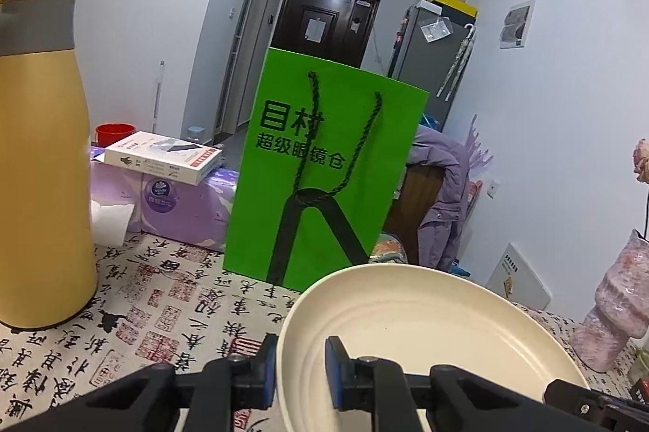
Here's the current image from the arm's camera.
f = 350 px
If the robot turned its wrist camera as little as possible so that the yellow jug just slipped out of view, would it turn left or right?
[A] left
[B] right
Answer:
B
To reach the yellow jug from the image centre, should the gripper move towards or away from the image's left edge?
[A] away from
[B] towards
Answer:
B
